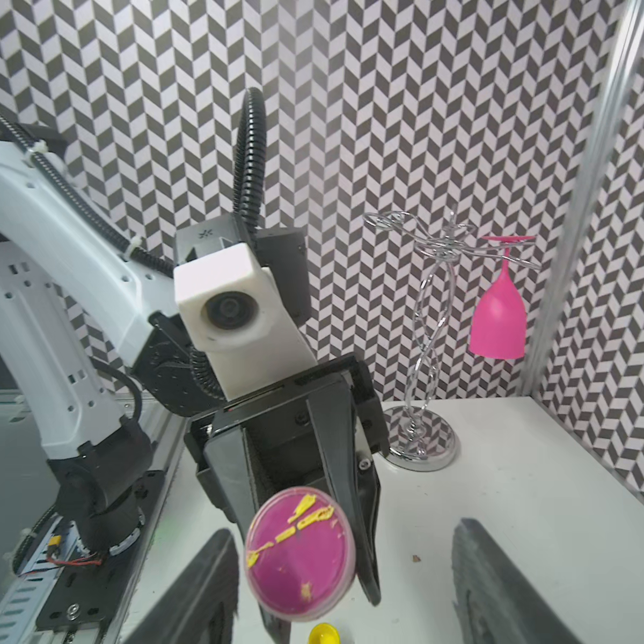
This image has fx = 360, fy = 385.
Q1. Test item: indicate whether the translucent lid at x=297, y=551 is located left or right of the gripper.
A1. Left.

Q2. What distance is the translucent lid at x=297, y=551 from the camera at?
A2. 10.9 cm.

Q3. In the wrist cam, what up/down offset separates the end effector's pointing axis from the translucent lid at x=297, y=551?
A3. Down by 1.6 cm.

